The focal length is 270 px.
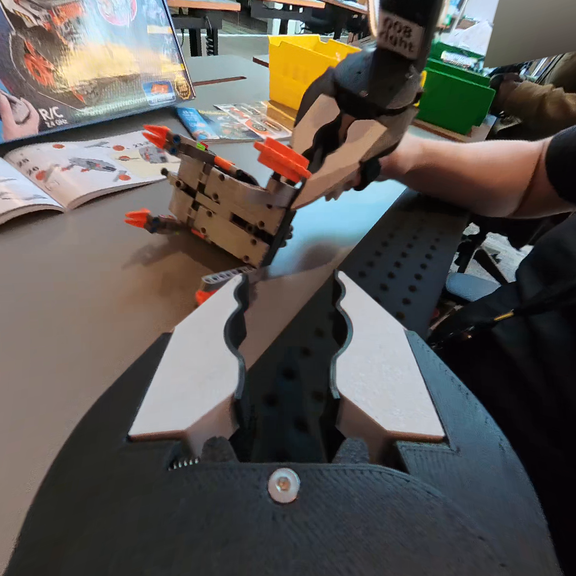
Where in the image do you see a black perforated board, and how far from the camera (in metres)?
[404, 256], 0.291 metres

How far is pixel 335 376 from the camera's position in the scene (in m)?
0.075

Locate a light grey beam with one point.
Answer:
[225,277]

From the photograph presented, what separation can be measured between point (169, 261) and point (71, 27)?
319 millimetres

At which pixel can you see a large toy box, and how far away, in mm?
[76,49], 335 mm

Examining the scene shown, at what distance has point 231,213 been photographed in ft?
0.753

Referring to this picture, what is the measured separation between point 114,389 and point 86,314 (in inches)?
6.67

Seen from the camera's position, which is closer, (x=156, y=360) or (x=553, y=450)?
(x=156, y=360)

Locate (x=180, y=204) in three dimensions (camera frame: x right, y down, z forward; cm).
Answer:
(-9.6, -7.3, 24.3)

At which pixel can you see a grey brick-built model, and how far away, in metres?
[225, 207], 0.229 metres

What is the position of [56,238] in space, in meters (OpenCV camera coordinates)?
(-0.212, -0.044, 0.250)

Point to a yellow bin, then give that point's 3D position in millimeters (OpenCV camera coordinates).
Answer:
(301,69), at (25, -427, 546)

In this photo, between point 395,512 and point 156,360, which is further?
point 156,360

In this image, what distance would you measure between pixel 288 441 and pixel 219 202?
18.7 cm

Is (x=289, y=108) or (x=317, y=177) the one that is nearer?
(x=317, y=177)

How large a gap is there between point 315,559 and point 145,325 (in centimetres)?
20.3

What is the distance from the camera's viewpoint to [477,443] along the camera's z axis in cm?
5.8

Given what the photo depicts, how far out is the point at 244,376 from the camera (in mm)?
77

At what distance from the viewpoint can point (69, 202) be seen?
27.5cm

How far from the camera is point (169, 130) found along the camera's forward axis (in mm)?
191

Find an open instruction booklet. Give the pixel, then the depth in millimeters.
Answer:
(59, 173), 297 millimeters

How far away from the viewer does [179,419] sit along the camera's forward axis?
0.211 ft

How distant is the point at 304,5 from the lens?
2418 mm
